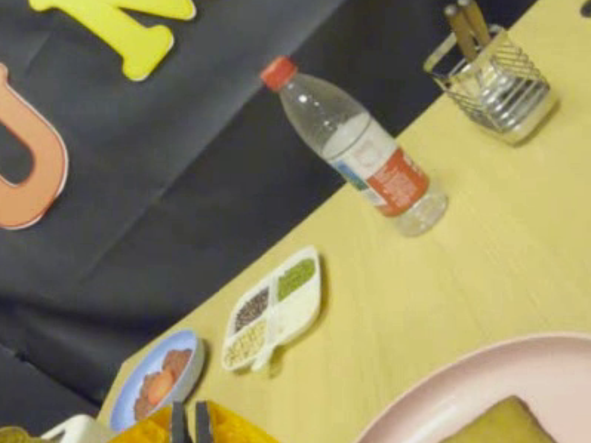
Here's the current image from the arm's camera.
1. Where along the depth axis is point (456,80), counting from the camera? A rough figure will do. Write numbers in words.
Forty-four centimetres
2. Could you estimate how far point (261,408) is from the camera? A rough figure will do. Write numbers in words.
Forty-six centimetres
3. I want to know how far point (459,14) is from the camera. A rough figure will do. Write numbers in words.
Thirty-four centimetres
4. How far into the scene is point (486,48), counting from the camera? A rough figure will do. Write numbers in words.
Thirty-eight centimetres
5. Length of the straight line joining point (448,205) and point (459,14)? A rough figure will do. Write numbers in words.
Twenty-three centimetres
